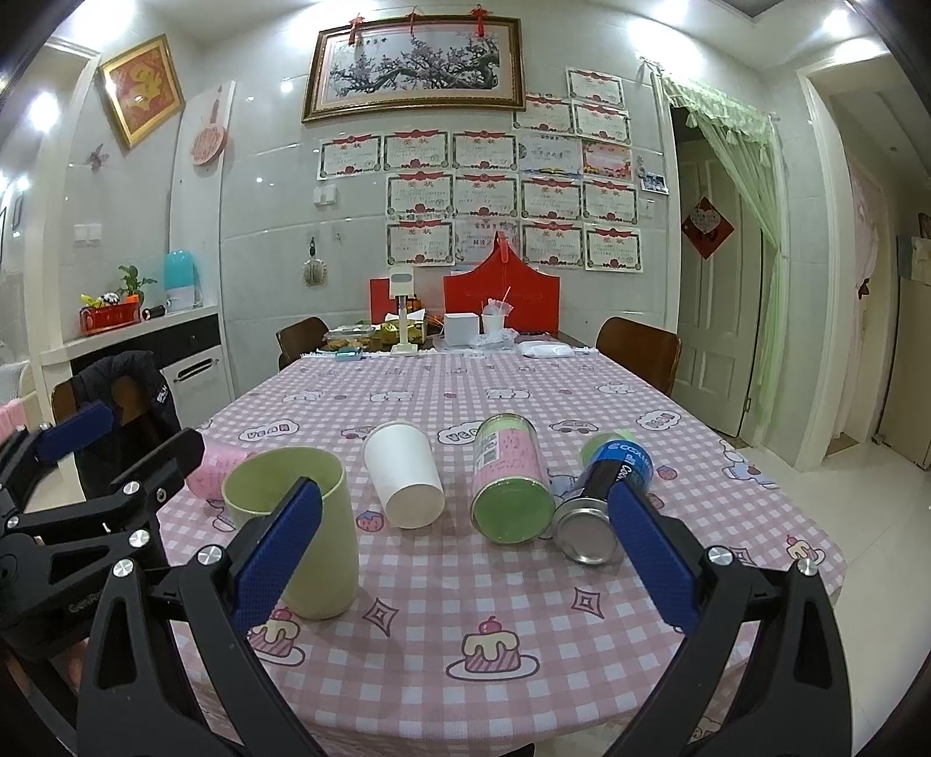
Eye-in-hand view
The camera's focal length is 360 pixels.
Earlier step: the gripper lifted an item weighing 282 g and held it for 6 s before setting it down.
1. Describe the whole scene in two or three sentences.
A gripper with blue pads reaches over a long table covered with a checked cloth, where several cups and cans stand or lie near the front. Chairs are by the far end of the table, along with a white box and other items. Certificates and a large framed picture of a blossoming branch hang on the tiled wall behind.
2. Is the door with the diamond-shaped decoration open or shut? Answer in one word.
Shut
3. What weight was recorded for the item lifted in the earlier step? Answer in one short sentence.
The item weighed 282 g.
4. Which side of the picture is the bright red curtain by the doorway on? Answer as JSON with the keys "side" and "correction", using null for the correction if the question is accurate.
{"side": "right", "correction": "The curtain is pale green, not bright red."}
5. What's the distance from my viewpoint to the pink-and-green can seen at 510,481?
Around 25.7 cm
